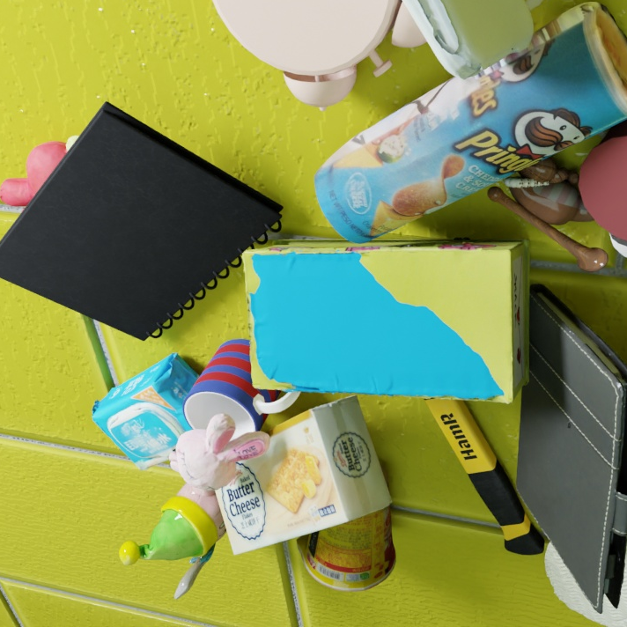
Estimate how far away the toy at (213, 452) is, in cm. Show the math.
Endpoints: (195, 488), (260, 431)
True span ≈ 7.9 cm
Apparent span = sqrt((260 - 195)^2 + (488 - 431)^2) = 86 px
Focal length ≈ 810 px
Depth = focal length * true span / apparent span = 810 * 7.9 / 86 = 74.4 cm
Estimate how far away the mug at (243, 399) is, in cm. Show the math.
Endpoints: (183, 411), (249, 346)
True span ≈ 8.8 cm
Apparent span = sqrt((249 - 183)^2 + (411 - 346)^2) = 93 px
Depth = focal length * true span / apparent span = 810 * 8.8 / 93 = 76.6 cm
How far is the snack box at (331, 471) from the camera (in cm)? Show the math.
Endpoints: (217, 502), (375, 449)
True span ≈ 16.0 cm
Apparent span = sqrt((375 - 217)^2 + (502 - 449)^2) = 167 px
Depth = focal length * true span / apparent span = 810 * 16.0 / 167 = 77.6 cm
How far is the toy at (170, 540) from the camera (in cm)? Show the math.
Endpoints: (186, 483), (131, 564)
True span ≈ 10.8 cm
Apparent span = sqrt((186 - 131)^2 + (564 - 483)^2) = 98 px
Depth = focal length * true span / apparent span = 810 * 10.8 / 98 = 89.3 cm
